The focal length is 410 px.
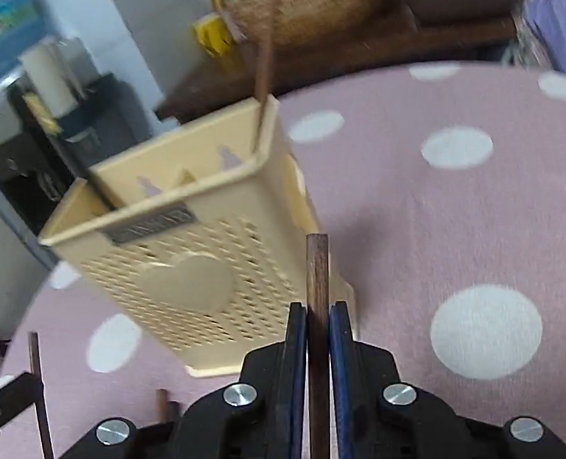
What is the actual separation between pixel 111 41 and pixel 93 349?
80.1 cm

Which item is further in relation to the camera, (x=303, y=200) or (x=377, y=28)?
(x=377, y=28)

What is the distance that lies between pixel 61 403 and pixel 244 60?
0.80 metres

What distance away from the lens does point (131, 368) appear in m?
0.33

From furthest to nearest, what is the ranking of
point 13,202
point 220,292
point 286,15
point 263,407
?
point 13,202, point 286,15, point 220,292, point 263,407

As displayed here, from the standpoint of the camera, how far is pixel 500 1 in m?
0.54

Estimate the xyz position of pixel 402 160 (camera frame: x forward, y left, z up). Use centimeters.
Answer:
(38.6, -11.6, 6.7)

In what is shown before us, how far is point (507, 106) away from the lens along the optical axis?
378 millimetres

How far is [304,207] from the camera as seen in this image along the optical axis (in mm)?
218

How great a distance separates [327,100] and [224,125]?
0.36 m

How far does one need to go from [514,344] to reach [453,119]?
0.27m

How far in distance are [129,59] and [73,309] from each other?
2.308 ft

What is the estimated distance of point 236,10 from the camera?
2.485 ft

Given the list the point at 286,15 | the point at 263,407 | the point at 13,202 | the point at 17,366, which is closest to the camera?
the point at 263,407

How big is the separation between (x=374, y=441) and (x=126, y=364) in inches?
12.52

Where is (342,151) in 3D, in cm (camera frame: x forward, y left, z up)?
(43.8, -6.4, 8.5)

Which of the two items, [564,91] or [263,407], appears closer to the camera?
[263,407]

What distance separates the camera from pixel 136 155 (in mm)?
243

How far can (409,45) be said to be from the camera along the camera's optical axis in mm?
644

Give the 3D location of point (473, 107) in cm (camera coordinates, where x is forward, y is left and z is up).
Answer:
(40.2, -20.7, 13.3)

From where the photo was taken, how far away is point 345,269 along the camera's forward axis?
0.31m

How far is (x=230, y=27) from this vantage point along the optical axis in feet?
3.42

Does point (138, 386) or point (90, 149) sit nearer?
point (138, 386)
